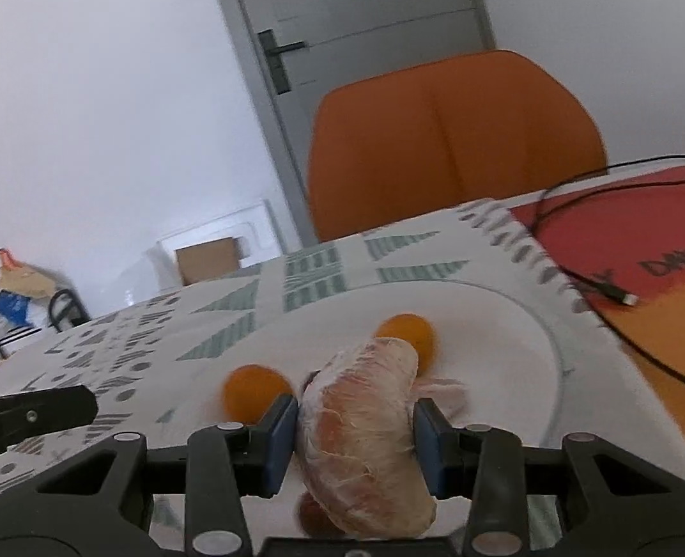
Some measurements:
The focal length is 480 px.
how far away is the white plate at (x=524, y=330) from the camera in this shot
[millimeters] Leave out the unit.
230
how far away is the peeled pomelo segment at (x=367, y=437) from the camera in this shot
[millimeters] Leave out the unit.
111
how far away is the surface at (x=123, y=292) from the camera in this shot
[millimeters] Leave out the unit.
1659
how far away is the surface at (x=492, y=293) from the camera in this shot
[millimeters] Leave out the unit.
263
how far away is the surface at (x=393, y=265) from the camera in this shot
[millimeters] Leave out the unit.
419
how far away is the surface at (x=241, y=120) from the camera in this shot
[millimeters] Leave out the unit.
1611
